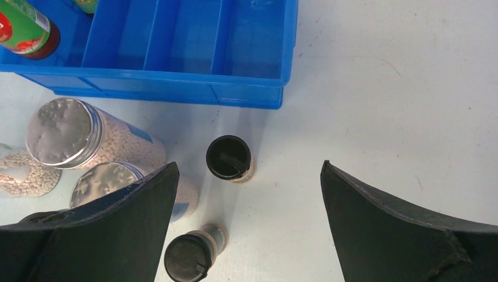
How far would my fingertips travel in a straight line to get to the tall bottle at (30, 34)? In centimeters, please. Answer in a sentence.
Answer:
The Euclidean distance from the gripper fingertips to the tall bottle at (30, 34) is 28.5 cm.
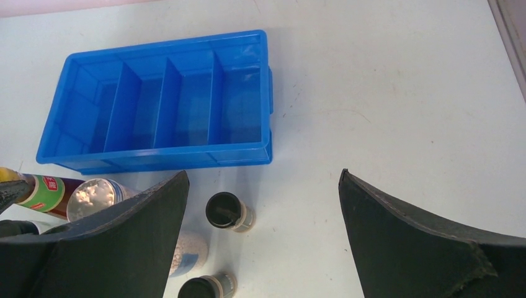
How far would my fingertips travel in a straight line to get to the blue divided tray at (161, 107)? In centimeters, please. Answer in a sentence.
Answer:
The Euclidean distance from the gripper fingertips to the blue divided tray is 33.1 cm.
